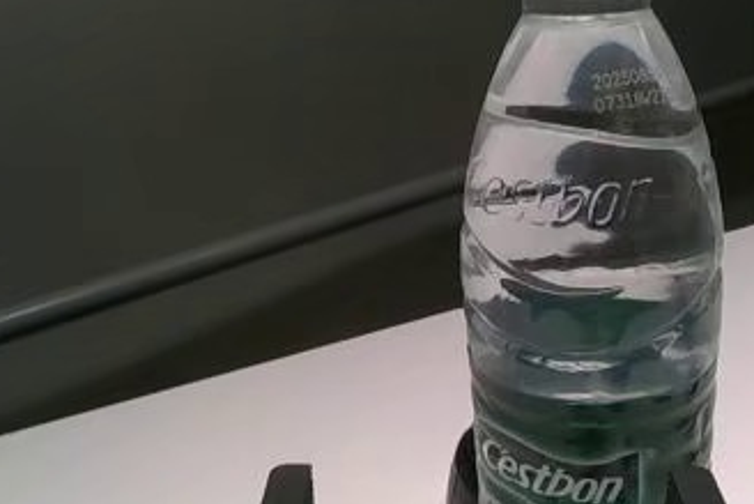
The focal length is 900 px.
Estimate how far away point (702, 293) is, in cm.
21.0
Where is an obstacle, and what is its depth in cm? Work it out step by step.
Position in the image: (587, 295)
Edge pixels: (460, 273), (719, 285)
Size in pixels = √((719 − 460)² + (285 − 273)²) = 259 px
True size ≈ 6.3 cm
Depth = focal length × true size ÷ size in pixels = 900 × 6.3 ÷ 259 = 21.9 cm
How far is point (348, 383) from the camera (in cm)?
46.3
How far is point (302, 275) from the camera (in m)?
0.95
